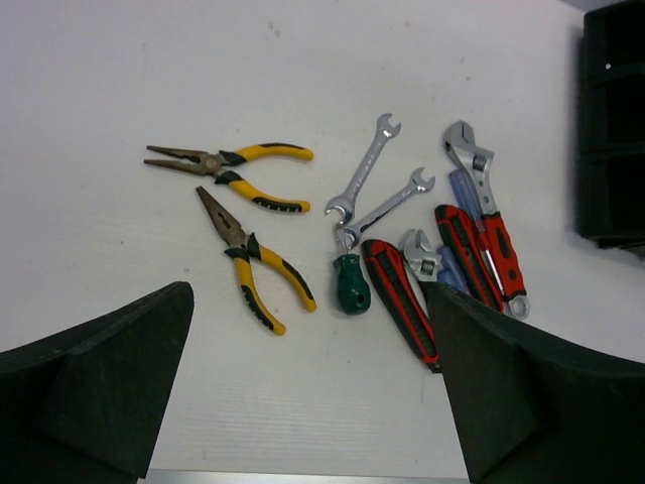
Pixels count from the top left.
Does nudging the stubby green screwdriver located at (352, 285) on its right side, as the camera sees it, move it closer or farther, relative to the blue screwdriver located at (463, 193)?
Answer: farther
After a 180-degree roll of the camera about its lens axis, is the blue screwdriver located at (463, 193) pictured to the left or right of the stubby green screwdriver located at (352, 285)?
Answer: left
